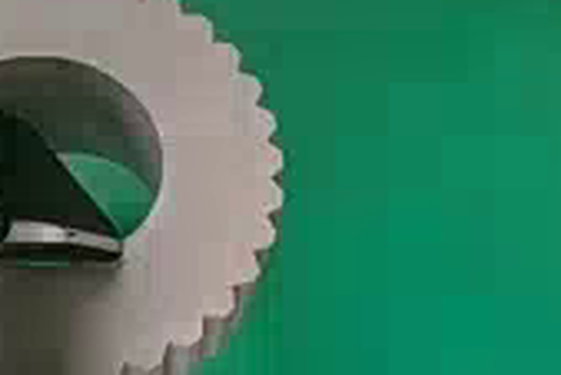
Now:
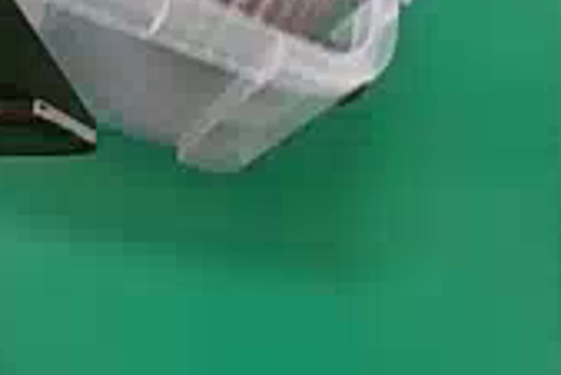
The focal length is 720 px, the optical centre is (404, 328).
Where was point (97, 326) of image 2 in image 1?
[296, 52]
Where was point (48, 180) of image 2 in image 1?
out of view
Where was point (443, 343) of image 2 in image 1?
out of view
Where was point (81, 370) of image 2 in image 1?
[288, 102]
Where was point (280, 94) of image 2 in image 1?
out of view
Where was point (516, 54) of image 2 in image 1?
out of view
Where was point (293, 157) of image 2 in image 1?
out of view
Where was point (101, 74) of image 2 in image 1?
out of view
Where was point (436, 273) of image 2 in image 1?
out of view
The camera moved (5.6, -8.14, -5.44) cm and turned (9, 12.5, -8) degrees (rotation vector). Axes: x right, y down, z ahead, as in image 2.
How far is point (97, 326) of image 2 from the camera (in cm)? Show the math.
Same point in image 1: (296, 52)
Lens distortion: small
Corrected for the turn = (296, 52) rotated by (-9, -12.5, 8) degrees = (170, 142)
Parallax in y = 142 - 326 = -184 px
Pixels from centre = 142 - 328 = -186 px
Depth = (focal length · move down - pixels from centre · move ahead) / parallax = (720 · (-8.14) - (-186) · (-5.44)) / (-184) = (-5860.8 - 1011.84) / (-184) = -6872.64 / (-184) = 37.4 cm
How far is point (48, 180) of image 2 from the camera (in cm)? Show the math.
Same point in image 1: out of view, so can't triangulate
Estimated depth ≈ 36.4 cm
